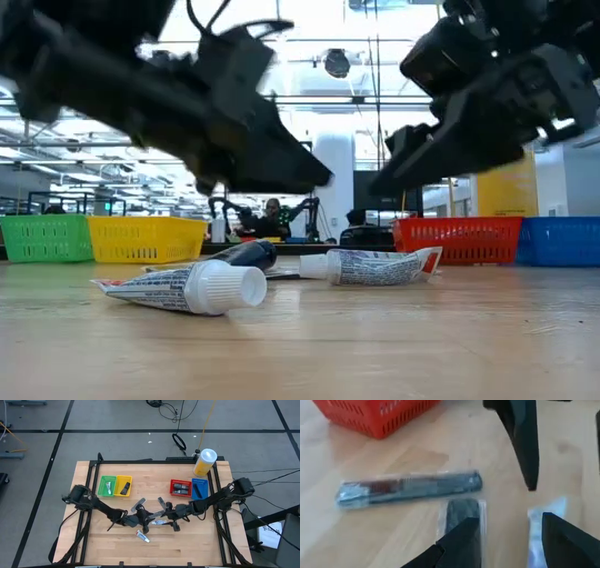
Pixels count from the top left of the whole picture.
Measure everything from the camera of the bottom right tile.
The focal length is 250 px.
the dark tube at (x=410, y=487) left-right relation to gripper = left
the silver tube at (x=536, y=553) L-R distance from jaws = 3 centimeters right
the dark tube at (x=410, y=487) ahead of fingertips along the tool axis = 11 centimeters
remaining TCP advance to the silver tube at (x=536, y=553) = 6 centimeters
